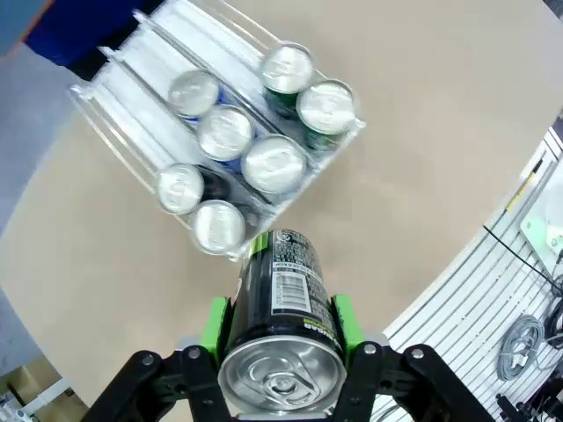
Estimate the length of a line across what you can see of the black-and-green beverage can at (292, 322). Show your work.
True size ≈ 4.1 cm
Endpoints: (232, 322), (334, 322)
Size in the image = 334 - 232 = 102 px
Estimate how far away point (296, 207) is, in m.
0.41
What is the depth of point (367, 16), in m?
0.39
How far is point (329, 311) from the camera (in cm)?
13.3
